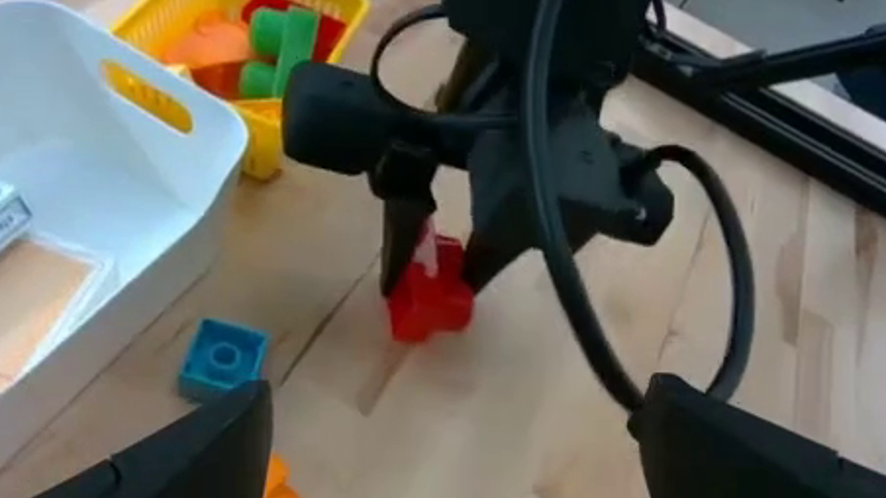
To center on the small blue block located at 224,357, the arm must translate left.
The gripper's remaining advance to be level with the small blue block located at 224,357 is 16.5 centimetres.
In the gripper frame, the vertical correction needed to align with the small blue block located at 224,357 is 7.2 centimetres down.
